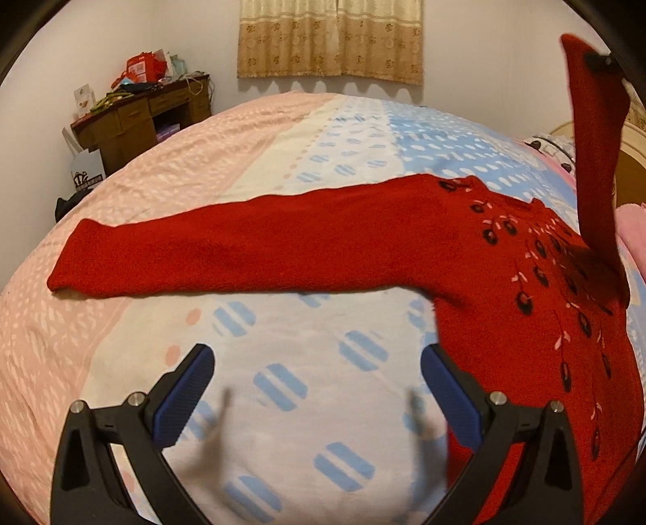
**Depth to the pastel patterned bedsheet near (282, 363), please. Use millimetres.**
about 138 millimetres

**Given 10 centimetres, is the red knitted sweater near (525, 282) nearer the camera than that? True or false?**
false

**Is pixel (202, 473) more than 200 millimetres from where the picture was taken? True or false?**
false

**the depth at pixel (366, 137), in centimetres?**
about 42.8 centimetres

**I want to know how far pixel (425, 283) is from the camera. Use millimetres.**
about 173 millimetres

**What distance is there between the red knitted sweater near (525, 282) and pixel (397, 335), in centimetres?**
about 15.2 centimetres

